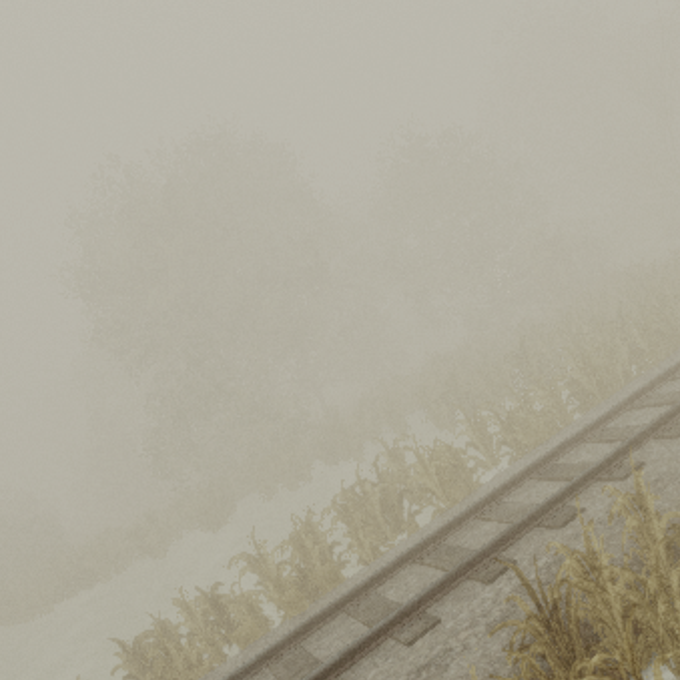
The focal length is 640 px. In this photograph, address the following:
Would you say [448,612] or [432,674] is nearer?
[432,674]

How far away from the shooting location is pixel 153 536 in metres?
24.1

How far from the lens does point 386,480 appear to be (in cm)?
1292

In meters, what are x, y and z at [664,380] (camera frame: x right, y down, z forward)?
(5.97, 0.74, 11.22)

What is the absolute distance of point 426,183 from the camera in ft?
105

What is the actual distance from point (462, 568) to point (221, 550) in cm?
1569

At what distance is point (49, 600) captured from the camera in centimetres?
2479

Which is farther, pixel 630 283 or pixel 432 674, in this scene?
pixel 630 283

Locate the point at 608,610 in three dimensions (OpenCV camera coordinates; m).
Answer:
(2.44, 2.46, 5.30)

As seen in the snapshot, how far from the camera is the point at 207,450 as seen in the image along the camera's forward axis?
101ft

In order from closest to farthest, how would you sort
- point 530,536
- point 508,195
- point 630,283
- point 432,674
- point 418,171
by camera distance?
1. point 432,674
2. point 530,536
3. point 630,283
4. point 418,171
5. point 508,195

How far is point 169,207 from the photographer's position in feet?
86.5

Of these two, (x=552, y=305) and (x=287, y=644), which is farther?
(x=552, y=305)

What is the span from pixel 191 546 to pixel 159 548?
4.36 ft

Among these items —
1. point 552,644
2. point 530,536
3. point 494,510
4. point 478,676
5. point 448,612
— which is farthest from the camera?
point 494,510

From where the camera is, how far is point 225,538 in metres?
23.1

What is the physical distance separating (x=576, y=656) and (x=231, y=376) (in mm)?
22762

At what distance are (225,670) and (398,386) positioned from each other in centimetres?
1994

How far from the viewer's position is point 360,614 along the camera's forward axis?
26.3 ft
